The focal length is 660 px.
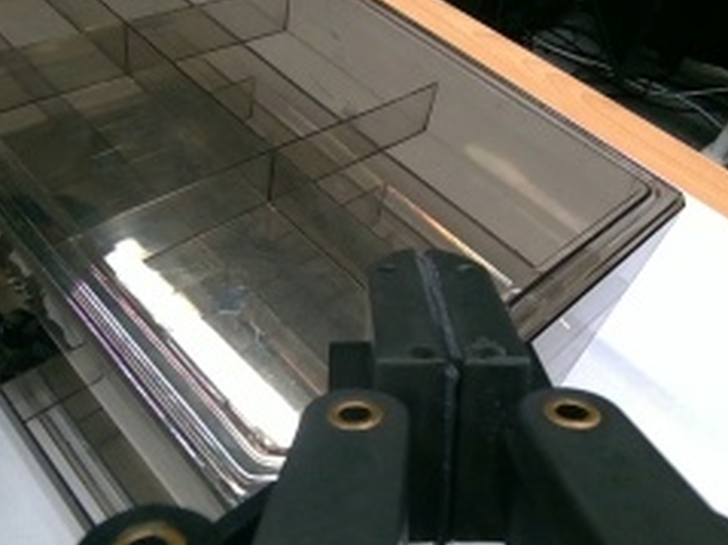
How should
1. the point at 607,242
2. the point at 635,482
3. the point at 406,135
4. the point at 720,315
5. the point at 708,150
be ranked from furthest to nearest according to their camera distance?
the point at 708,150 > the point at 720,315 > the point at 406,135 > the point at 607,242 > the point at 635,482

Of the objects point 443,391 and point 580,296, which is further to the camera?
point 580,296

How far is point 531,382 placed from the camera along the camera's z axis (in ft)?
0.26

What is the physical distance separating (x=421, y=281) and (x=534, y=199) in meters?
0.11

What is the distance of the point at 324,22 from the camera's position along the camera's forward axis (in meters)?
0.23

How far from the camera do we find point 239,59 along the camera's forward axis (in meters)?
0.25

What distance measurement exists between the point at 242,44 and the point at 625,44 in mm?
1699

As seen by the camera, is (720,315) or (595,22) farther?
(595,22)

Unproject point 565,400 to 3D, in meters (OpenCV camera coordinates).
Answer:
(0.022, 0.014, 0.072)

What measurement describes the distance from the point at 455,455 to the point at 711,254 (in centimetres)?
28.0

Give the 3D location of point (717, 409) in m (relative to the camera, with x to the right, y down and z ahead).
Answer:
(0.134, 0.052, 0.250)

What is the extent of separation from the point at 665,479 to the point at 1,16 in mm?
252

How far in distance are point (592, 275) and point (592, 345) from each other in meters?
0.14

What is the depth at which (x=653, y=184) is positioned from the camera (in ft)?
0.55

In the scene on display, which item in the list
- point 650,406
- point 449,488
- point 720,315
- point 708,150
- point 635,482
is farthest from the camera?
point 708,150

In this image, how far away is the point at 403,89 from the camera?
0.22m

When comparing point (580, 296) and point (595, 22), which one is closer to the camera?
point (580, 296)

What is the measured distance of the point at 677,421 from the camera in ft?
0.80

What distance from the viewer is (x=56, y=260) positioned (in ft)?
0.31

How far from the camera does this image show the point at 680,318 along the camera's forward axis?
280 mm

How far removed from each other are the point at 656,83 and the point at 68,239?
2005 millimetres

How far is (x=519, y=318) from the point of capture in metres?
0.11

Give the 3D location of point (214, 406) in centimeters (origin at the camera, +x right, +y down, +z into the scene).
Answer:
(-1.9, 1.7, 8.3)
